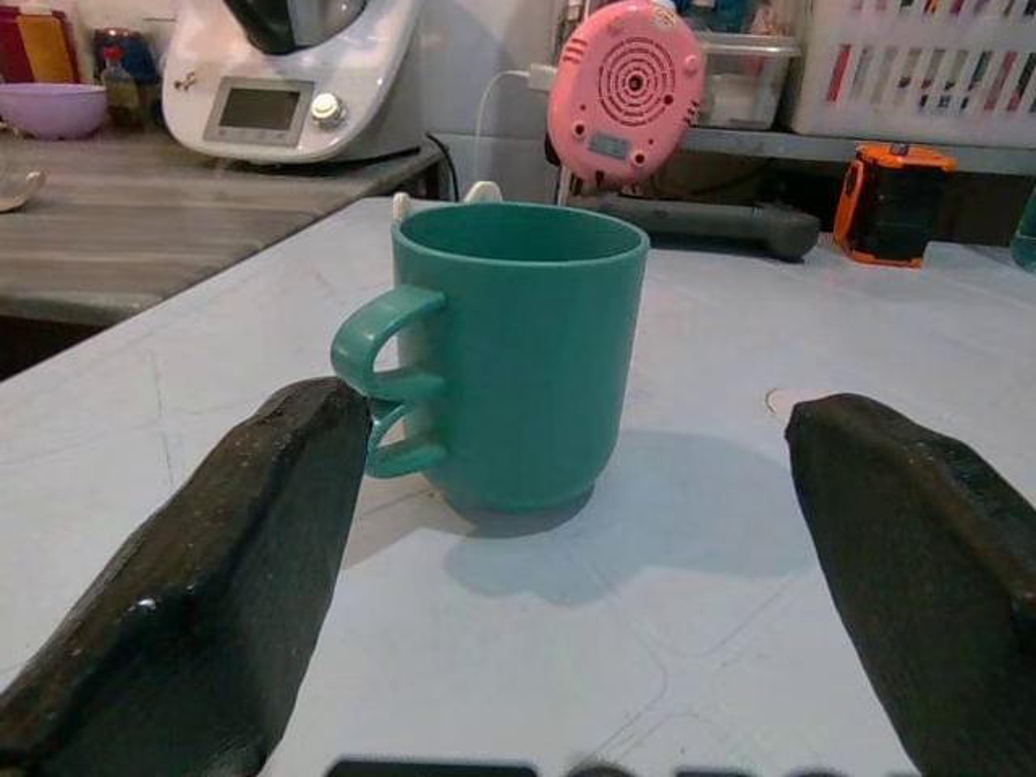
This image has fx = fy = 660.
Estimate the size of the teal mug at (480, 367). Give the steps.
Actual size ≈ 10.7 cm
Opposite edges: (444, 494), (527, 205)
Apparent size = √((527 - 444)² + (494 - 205)²) = 301 px
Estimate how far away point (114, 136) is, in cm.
93.6
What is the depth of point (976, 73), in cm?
54.4
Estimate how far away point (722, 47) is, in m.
0.584
